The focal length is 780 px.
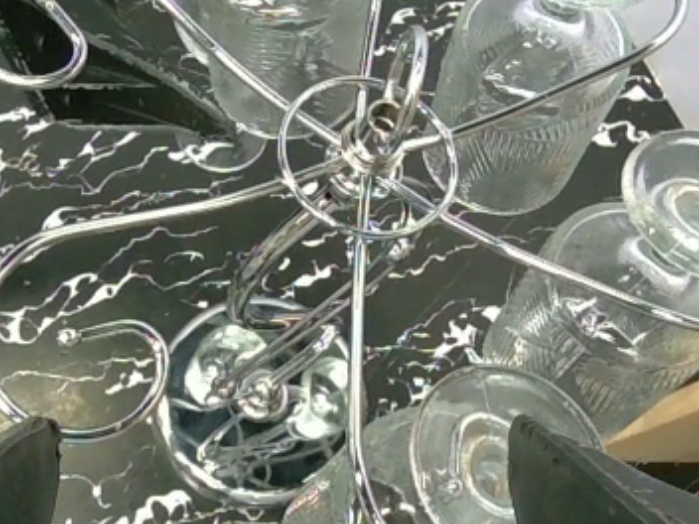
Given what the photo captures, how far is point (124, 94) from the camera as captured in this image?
0.31 m

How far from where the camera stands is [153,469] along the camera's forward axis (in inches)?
19.54

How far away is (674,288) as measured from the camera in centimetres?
24.0

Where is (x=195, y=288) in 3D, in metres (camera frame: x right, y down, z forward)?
(-0.111, 0.019, 0.554)

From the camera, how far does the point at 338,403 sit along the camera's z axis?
0.53 metres

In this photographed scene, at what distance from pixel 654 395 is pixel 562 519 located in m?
0.18

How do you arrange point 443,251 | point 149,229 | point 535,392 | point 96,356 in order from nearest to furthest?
point 535,392 < point 96,356 < point 149,229 < point 443,251

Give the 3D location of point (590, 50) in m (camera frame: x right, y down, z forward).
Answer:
(0.081, -0.071, 0.278)

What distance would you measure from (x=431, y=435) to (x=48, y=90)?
8.38 inches

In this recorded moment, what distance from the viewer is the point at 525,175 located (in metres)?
0.32

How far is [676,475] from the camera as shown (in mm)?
567

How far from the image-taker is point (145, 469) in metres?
0.49

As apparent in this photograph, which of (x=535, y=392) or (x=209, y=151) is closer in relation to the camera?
(x=535, y=392)

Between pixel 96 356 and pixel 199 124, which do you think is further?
pixel 96 356

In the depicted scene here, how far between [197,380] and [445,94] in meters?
0.27

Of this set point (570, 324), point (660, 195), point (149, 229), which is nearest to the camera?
point (660, 195)

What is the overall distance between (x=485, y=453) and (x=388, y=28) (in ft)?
1.79

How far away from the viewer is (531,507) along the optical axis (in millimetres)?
133

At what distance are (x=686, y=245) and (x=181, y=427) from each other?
1.184 feet

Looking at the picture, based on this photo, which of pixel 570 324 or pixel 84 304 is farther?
pixel 84 304

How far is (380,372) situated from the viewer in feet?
1.83

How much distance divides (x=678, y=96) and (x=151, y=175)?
45.3cm

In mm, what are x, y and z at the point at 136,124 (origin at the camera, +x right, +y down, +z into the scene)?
(-89, -57, 323)
